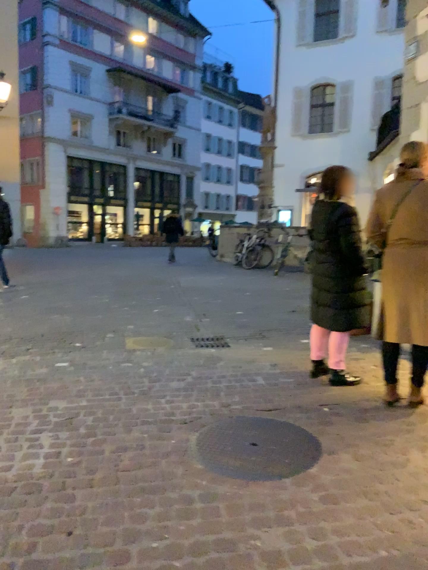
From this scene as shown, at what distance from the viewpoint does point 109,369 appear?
12.8 ft

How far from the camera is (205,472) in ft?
7.71

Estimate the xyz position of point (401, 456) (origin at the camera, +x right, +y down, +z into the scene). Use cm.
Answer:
(97, 92, 245)

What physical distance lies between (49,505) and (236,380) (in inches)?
72.3

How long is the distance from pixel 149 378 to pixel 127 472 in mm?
1370

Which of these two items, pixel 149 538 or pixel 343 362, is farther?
pixel 343 362

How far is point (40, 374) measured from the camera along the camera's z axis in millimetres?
3766

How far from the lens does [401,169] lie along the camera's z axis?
3.06m

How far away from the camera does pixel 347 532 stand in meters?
1.87

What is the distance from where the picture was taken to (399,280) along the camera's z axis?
9.75 feet

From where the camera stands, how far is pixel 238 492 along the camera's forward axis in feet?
7.14

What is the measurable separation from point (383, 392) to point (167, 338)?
7.37ft

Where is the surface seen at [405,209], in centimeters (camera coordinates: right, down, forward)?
(120, -43, 295)

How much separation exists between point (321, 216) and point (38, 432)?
7.76 ft

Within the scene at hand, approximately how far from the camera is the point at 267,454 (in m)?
2.53

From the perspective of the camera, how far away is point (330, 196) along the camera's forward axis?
340cm

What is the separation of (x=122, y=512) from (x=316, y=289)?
83.6 inches

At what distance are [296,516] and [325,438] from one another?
2.51 feet

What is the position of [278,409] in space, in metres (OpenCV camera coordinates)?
(0.43, 0.86, 3.11)
